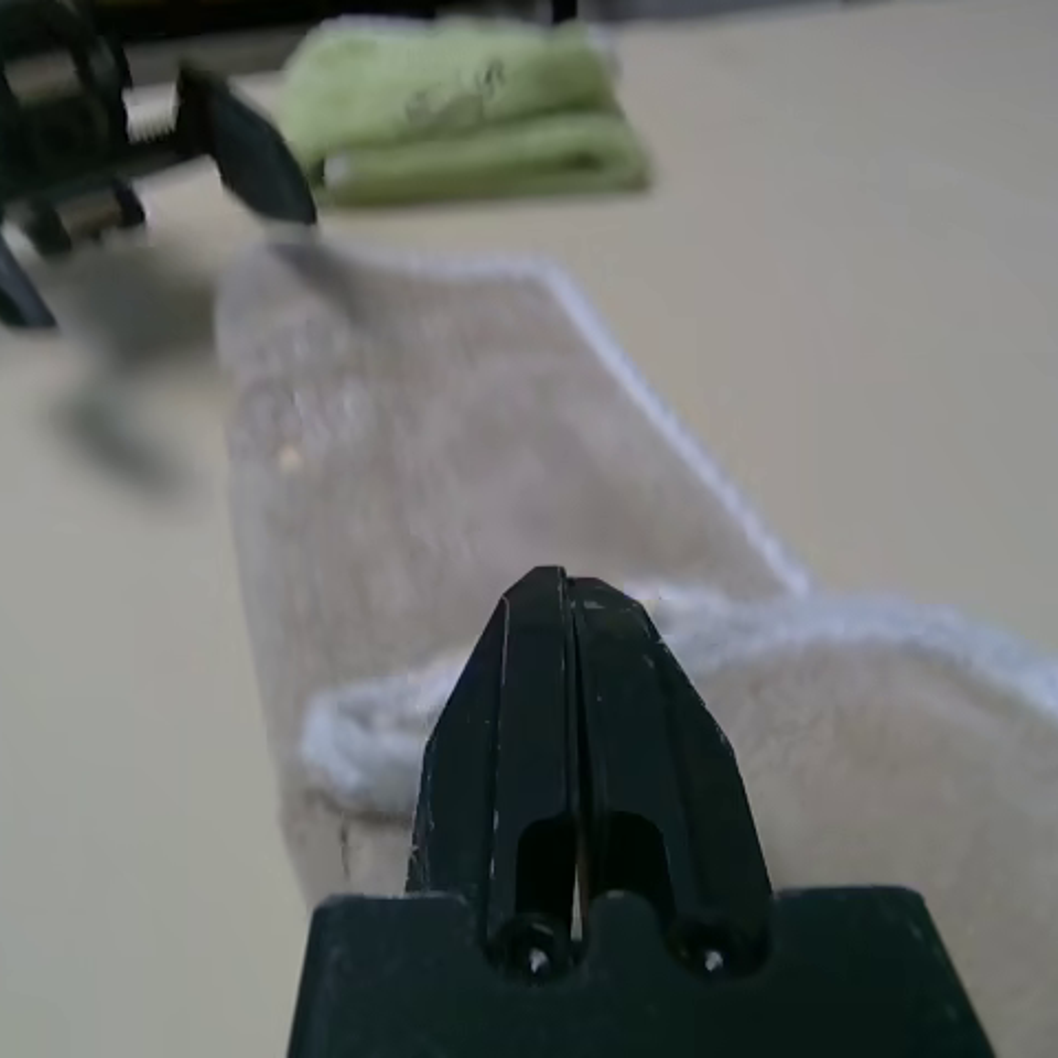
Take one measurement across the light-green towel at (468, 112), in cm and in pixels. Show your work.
Actual span ≈ 17.5 cm
Edges: (278, 112), (620, 112)
Span in pixels = 620 − 278 = 342 px
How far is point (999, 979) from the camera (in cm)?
14.5
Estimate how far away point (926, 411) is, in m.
0.276
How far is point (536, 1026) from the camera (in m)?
0.057
